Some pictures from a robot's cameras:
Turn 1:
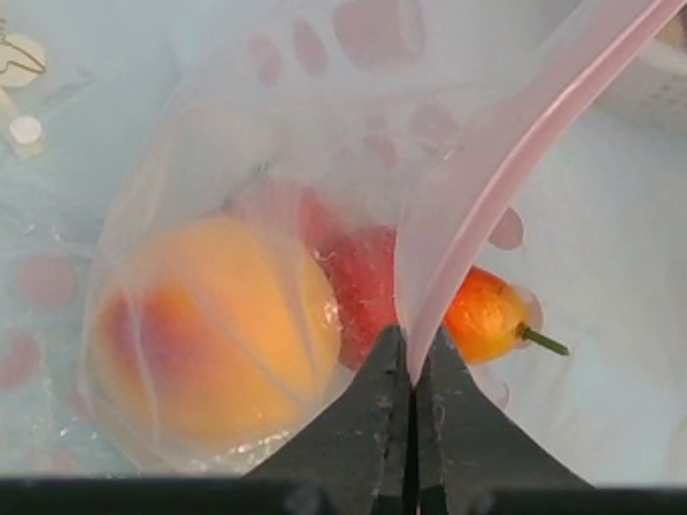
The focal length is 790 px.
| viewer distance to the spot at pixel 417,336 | 128 mm |
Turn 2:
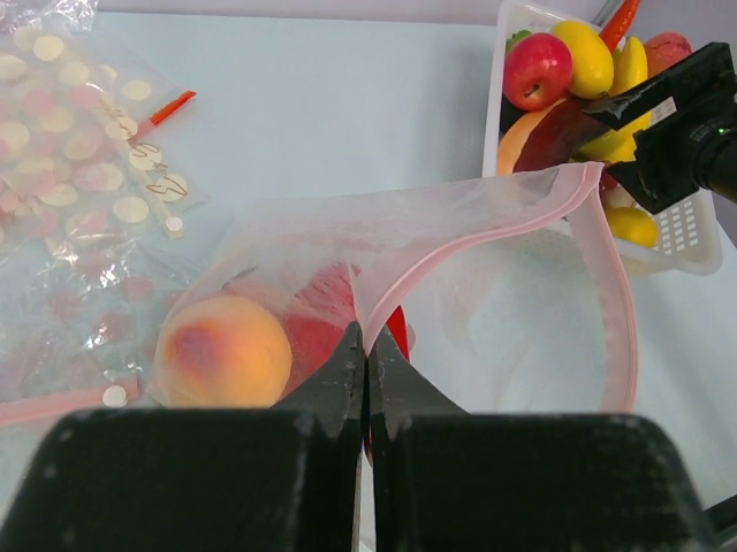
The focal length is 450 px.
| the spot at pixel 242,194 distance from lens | 456 mm |
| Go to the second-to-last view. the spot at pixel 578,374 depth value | 401 mm |
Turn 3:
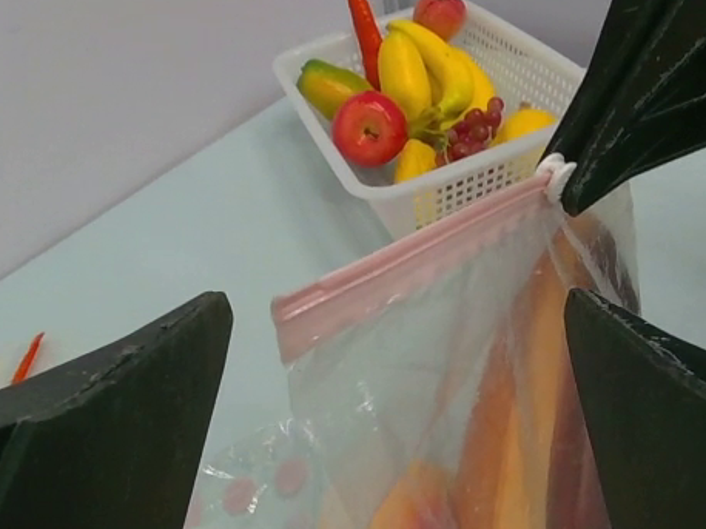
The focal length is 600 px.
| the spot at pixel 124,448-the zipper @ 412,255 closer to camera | the spot at pixel 124,448 |
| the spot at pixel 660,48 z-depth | 174 mm |
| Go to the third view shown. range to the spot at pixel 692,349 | 103 mm |
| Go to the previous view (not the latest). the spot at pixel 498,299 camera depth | 481 mm |
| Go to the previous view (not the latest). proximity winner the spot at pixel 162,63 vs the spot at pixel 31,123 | the spot at pixel 31,123 |
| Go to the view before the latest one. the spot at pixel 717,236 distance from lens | 469 mm |
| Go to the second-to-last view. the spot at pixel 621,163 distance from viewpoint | 431 mm |
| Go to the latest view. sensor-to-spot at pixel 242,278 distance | 607 mm |
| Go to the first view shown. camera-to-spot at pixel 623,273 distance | 424 mm |
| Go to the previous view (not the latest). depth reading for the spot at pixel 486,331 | 459 mm |
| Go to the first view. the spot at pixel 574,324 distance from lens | 410 mm |
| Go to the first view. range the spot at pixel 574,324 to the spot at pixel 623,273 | 43 mm |
